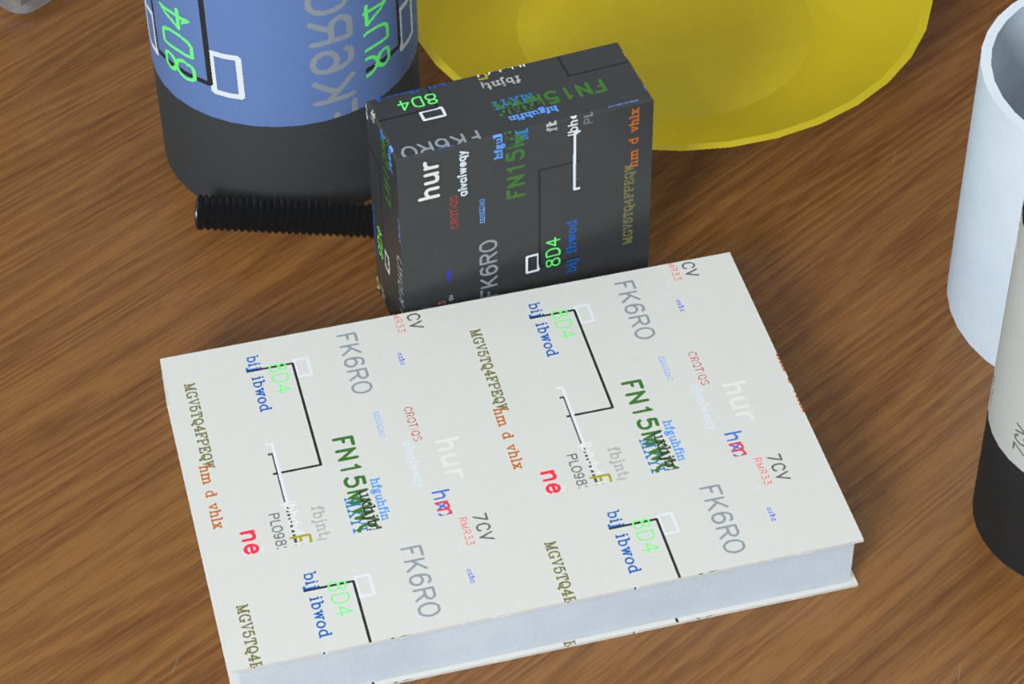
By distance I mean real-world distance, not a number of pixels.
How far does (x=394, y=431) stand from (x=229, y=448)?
48mm

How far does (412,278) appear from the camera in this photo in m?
0.795

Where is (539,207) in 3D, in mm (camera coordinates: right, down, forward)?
(8, -41, 793)

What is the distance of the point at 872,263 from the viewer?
33.12 inches

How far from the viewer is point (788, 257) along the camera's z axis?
0.844 metres

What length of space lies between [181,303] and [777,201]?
19.9 cm

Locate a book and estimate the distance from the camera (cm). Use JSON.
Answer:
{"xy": [502, 478], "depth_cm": 74.9}

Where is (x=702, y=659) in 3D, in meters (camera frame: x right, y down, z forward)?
(0.053, 0.089, 0.728)

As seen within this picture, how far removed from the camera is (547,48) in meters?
0.915

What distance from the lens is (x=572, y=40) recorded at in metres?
0.918

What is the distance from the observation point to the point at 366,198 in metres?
0.864

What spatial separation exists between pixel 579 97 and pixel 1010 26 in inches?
5.18

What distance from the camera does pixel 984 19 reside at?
930 millimetres

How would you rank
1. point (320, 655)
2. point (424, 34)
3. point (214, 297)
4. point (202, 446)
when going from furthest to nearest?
point (424, 34) → point (214, 297) → point (202, 446) → point (320, 655)

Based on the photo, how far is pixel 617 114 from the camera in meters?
0.778

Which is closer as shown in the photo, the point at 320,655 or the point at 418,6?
the point at 320,655

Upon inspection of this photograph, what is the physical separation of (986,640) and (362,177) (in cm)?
26.1

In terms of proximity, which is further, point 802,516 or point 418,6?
point 418,6
